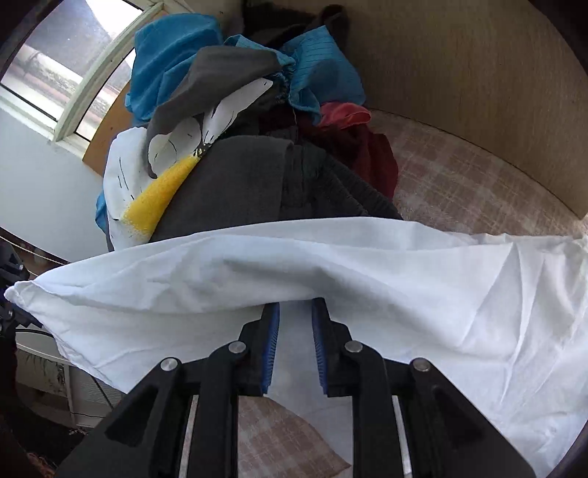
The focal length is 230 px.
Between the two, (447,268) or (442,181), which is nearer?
(447,268)

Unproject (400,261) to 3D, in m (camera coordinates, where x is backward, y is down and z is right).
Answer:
(-0.108, 0.009, 0.054)

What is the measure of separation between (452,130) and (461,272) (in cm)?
13.4

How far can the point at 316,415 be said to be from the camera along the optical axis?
13.8 centimetres

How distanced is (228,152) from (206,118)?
0.101 ft

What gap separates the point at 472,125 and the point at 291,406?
0.27m

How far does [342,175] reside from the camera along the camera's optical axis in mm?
150

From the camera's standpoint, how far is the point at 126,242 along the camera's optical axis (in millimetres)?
117

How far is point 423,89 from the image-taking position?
13.8 centimetres

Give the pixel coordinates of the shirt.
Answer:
[294,272]

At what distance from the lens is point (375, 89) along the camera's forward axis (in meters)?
0.18

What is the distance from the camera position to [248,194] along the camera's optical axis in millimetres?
118

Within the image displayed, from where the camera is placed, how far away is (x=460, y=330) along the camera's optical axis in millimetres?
104

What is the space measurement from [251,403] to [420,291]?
0.18m

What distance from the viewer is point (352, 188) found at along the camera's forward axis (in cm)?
15.0

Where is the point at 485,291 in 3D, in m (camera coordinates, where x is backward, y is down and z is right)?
(-0.107, 0.031, 0.125)

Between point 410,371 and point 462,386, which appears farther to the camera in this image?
point 462,386

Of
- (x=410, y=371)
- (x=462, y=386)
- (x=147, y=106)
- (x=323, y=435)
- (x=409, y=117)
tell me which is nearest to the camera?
(x=410, y=371)
